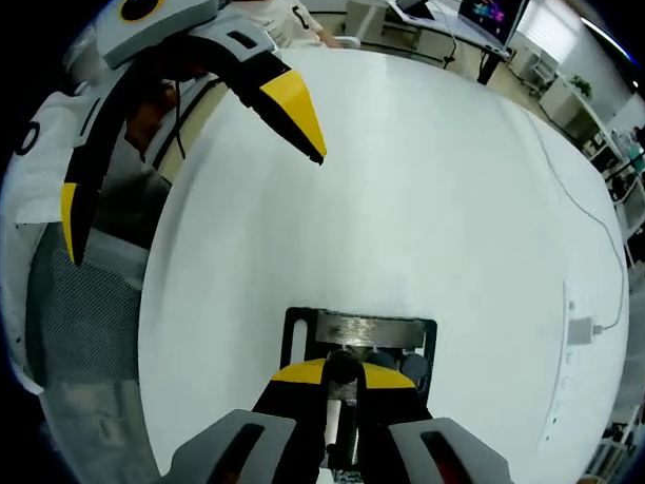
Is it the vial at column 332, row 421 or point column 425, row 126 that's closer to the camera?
From the camera's viewpoint, the closer of the vial at column 332, row 421 and point column 425, row 126 is the vial at column 332, row 421.

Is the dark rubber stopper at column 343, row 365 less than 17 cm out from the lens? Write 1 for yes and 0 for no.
1

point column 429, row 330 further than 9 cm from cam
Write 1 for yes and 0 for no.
1

